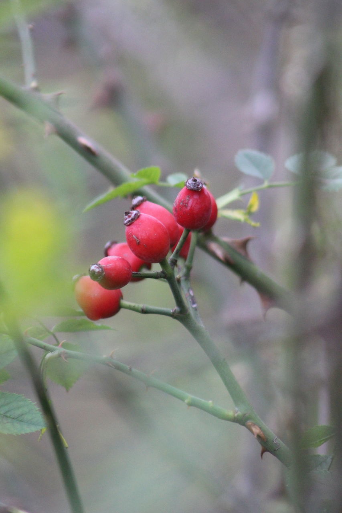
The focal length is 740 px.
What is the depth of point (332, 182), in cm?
23.9
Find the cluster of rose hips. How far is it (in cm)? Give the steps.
Pixel: (144, 245)
Endpoints: (80, 306), (206, 188)
Size in pixels = sqrt((206 - 80)^2 + (306 - 188)^2) = 173 px
Actual size ≈ 4.6 cm
Distance = focal length * actual size / size in pixels = 740 * 4.6 / 173 = 19.7 cm
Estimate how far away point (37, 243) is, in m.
0.116
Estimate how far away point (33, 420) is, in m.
0.175
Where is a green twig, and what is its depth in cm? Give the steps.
Pixel: (144, 379)
Endpoints: (27, 336), (242, 419)
Size in pixels = sqrt((242 - 27)^2 + (419 - 336)^2) = 230 px
Actual size ≈ 5.8 cm
Distance = focal length * actual size / size in pixels = 740 * 5.8 / 230 = 18.7 cm
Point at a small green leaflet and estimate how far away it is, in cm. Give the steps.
Pixel: (128, 186)
Endpoints: (83, 211), (160, 170)
Size in pixels = sqrt((160 - 83)^2 + (211 - 170)^2) = 87 px
Actual size ≈ 2.7 cm
Distance = focal length * actual size / size in pixels = 740 * 2.7 / 87 = 23.0 cm
